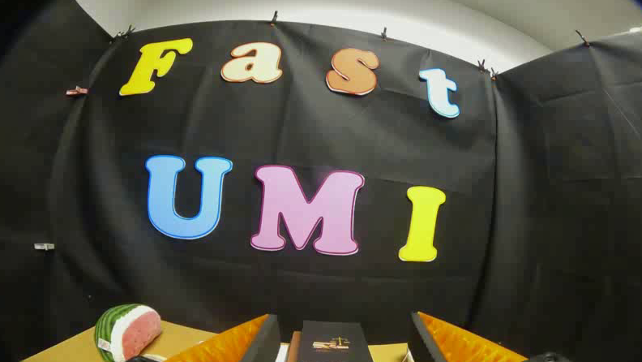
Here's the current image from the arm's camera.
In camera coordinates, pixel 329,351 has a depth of 48 cm.
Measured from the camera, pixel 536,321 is 65 cm away.
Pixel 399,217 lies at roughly 91 cm from the camera.
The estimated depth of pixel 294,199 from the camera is 88 cm.
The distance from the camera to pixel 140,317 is 52 cm.
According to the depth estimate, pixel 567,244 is 66 cm from the camera.
